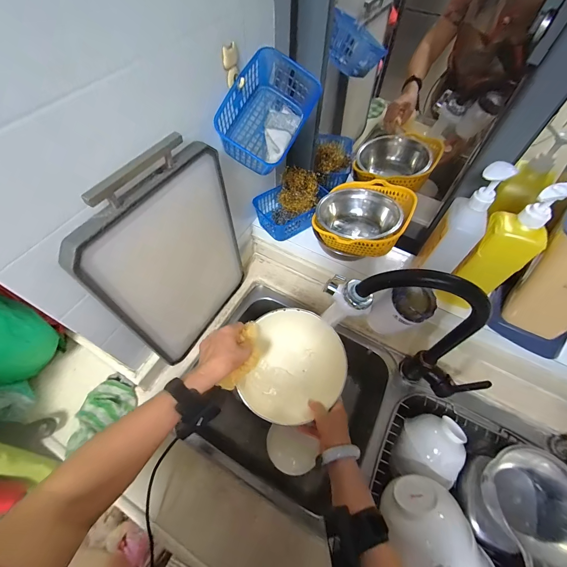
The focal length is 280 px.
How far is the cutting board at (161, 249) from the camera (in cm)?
50.1
